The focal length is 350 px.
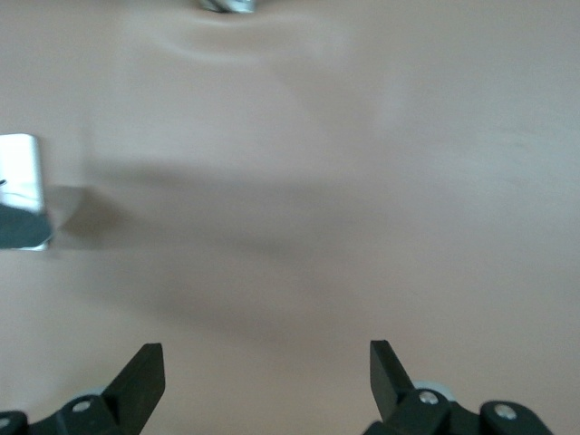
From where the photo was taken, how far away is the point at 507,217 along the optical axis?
47.4 cm

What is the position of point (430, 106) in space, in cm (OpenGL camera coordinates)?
(19.1, 15.6, -48.5)

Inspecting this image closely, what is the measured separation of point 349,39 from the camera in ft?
1.653

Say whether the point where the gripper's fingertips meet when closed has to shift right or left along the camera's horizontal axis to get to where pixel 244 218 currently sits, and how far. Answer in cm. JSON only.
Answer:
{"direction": "left", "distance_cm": 7.0}

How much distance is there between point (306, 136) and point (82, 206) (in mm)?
475

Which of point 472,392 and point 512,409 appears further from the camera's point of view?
point 472,392

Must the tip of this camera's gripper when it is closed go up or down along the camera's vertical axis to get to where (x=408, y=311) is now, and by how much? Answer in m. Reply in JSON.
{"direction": "down", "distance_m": 0.080}

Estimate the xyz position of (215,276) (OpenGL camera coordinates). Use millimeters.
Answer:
(-136, -102, -620)

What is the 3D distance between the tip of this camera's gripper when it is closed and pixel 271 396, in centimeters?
52.2

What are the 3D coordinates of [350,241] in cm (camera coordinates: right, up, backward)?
(8.9, -3.5, -54.2)

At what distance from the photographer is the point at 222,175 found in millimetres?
589

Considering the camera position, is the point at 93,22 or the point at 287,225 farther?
the point at 93,22

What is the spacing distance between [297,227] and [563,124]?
382 mm

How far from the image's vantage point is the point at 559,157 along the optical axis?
0.447m

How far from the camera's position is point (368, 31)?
19.48 inches

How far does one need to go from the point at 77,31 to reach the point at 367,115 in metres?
0.559

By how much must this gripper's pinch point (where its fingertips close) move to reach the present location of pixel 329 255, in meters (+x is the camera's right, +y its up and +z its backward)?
(0.069, 0.003, -0.391)

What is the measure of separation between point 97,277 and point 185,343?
22.8 cm

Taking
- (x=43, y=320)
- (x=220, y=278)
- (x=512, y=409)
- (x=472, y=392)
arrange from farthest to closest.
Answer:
1. (x=43, y=320)
2. (x=220, y=278)
3. (x=472, y=392)
4. (x=512, y=409)

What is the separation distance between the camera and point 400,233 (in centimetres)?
51.9

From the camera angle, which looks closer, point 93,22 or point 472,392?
point 472,392

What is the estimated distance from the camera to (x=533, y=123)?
45.1 cm

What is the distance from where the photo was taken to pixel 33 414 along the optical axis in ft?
2.666

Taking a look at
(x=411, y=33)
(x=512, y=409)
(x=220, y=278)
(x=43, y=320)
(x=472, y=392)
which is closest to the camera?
(x=512, y=409)

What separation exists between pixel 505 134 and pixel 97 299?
0.774m

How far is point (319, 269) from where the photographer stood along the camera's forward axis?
563 millimetres

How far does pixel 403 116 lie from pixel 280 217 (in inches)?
9.46
